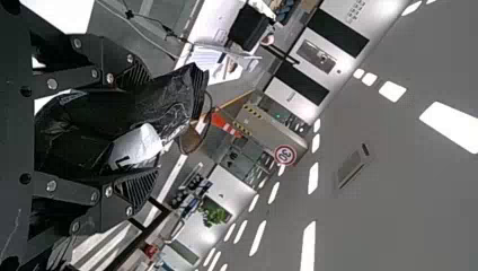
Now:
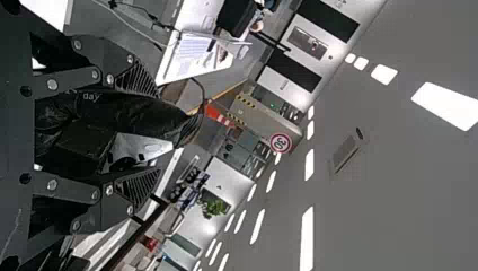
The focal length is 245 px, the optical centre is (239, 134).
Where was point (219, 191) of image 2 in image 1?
[221, 199]
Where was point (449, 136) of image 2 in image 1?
[457, 157]
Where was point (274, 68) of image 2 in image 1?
[282, 79]
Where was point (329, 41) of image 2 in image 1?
[338, 55]
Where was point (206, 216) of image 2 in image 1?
[207, 224]
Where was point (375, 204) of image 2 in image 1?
[379, 223]
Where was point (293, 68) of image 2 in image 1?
[301, 80]
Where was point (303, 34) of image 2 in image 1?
[313, 47]
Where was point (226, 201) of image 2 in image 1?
[227, 210]
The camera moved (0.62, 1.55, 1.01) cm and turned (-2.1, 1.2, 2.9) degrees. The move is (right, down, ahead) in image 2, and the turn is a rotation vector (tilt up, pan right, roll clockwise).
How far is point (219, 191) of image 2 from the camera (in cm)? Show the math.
In image 1: (221, 199)
Lens distortion: small
Without the rotation = (221, 199) rotated by (2.1, -1.2, -2.9) degrees = (219, 191)
Parallax in x = 219 - 219 = 0 px, too small to triangulate
Depth ≈ 936.0 cm
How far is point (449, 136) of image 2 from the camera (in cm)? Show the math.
In image 1: (457, 157)
Lens distortion: small
Without the rotation = (457, 157) rotated by (2.1, -1.2, -2.9) degrees = (448, 137)
Parallax in x = 448 - 449 = -1 px, too small to triangulate
Depth ≈ 220.3 cm
